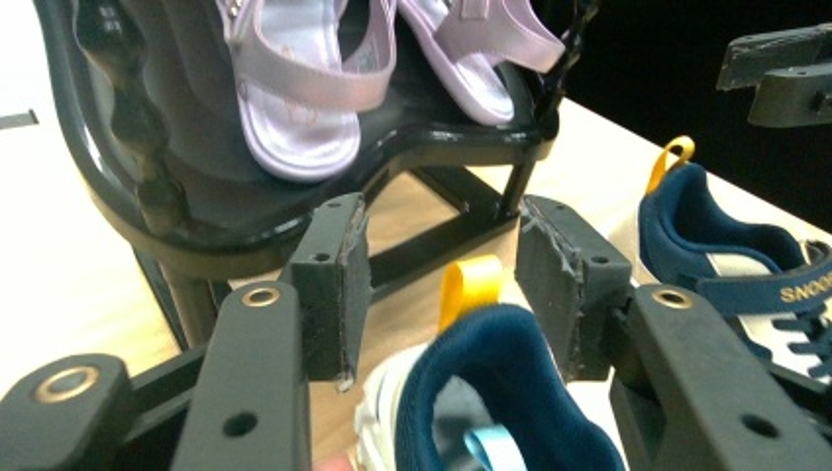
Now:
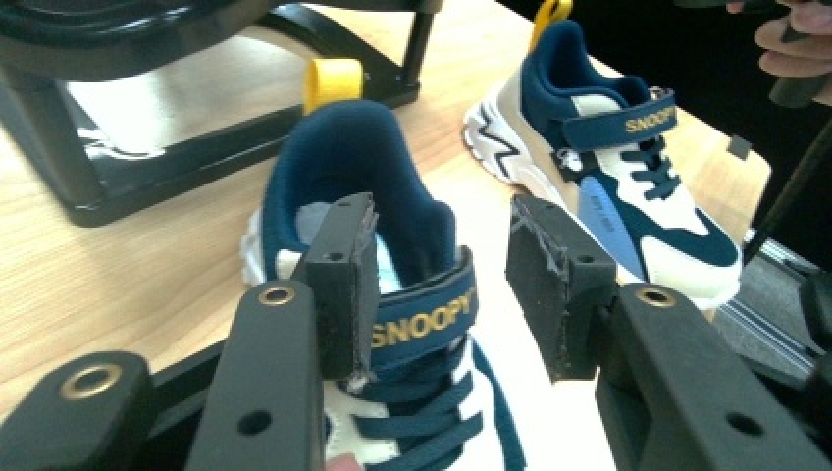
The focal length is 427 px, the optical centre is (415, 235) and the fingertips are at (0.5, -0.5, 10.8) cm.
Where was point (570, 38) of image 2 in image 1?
[695, 184]
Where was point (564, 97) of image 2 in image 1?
[696, 252]
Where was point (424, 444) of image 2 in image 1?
out of view
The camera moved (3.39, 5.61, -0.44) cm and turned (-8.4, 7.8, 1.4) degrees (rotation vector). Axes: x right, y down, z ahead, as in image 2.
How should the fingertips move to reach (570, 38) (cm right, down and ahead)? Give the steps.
In image 1: (695, 184)
Lens distortion: small
With the camera's turn undone = (695, 184) rotated by (8.4, -7.8, -1.4) degrees = (623, 119)
Parallax in y = 119 - 38 = 81 px
Pixels from centre = 119 - 235 = -116 px
Depth = (focal length * move down - pixels from centre * move ahead) / parallax = (427 * 5.61 - (-116) * (-0.44)) / 81 = (2395.47 - 51.04) / 81 = 2344.43 / 81 = 28.9 cm
Right of the camera = (x - centre x) * depth / focal length = (570 - 415) * 28.9 / 427 = 10.5 cm
Down from the camera = (y - centre y) * depth / focal length = (38 - 235) * 28.9 / 427 = -13.3 cm
From the fingertips = (right, down, depth) - fingertips = (10.5, -13.3, 28.9) - (0.5, -0.5, 10.8) = (10.0, -12.8, 18.1) cm
Between the fingers? no
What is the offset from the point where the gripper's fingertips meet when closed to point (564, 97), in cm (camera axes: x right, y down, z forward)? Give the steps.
In image 1: (696, 252)
Lens distortion: small
With the camera's turn undone = (696, 252) rotated by (8.4, -7.8, -1.4) degrees = (620, 184)
Parallax in y = 184 - 97 = 87 px
Pixels from centre = 184 - 235 = -51 px
Depth = (focal length * move down - pixels from centre * move ahead) / parallax = (427 * 5.61 - (-51) * (-0.44)) / 87 = (2395.47 - 22.44) / 87 = 2373.03 / 87 = 27.3 cm
Right of the camera = (x - centre x) * depth / focal length = (564 - 415) * 27.3 / 427 = 9.5 cm
Down from the camera = (y - centre y) * depth / focal length = (97 - 235) * 27.3 / 427 = -8.8 cm
From the fingertips = (right, down, depth) - fingertips = (9.5, -8.8, 27.3) - (0.5, -0.5, 10.8) = (9.0, -8.3, 16.5) cm
Between the fingers? no
